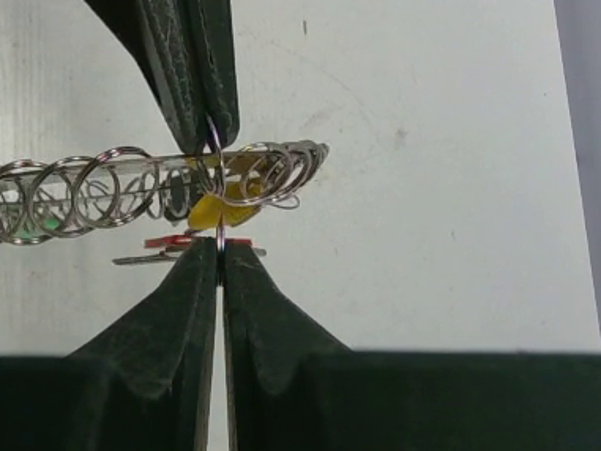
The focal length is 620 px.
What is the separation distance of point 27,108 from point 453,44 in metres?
0.413

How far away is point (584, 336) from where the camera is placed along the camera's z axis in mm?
683

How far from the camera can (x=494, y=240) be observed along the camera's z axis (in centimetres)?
61.6

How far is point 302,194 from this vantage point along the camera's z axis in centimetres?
48.9

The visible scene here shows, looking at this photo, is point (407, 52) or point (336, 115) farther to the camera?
point (407, 52)

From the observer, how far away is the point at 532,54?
2.249ft

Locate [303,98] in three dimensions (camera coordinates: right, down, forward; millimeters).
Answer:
(2, -103, 500)

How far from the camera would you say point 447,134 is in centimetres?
59.3

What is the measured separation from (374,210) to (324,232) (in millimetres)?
57

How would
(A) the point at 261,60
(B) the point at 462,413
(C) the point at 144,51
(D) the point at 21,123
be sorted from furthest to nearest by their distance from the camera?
(A) the point at 261,60, (D) the point at 21,123, (C) the point at 144,51, (B) the point at 462,413

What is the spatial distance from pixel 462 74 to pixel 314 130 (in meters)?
0.197

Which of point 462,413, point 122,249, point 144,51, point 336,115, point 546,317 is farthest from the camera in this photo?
point 546,317

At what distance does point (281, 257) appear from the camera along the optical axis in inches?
18.63

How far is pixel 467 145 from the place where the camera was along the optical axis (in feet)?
1.993

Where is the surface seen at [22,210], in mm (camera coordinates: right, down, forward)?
(-68, -4, 146)

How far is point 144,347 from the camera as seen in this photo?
8.3 centimetres

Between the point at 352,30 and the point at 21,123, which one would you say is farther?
the point at 352,30

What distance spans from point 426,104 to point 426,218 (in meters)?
0.106

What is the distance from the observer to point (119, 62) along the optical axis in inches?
16.12

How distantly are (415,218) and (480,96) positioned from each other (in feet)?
0.522

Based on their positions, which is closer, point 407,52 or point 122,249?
point 122,249

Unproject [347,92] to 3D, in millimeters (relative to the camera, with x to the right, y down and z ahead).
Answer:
(40, -113, 528)

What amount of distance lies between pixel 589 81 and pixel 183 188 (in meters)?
0.680
